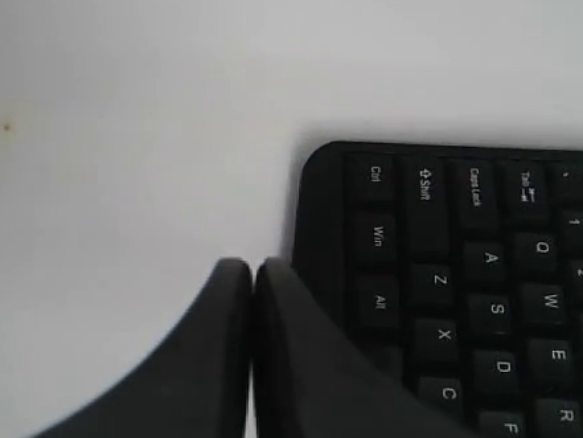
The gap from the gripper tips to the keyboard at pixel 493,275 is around 14 cm.
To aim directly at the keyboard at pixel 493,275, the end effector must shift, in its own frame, down.
